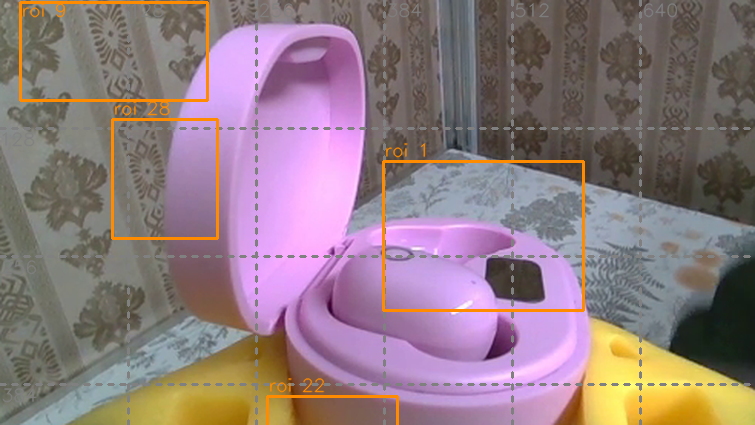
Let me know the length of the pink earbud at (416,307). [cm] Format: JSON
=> {"estimate_cm": 2.0}
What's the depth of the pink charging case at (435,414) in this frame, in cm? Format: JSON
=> {"estimate_cm": 6.0}
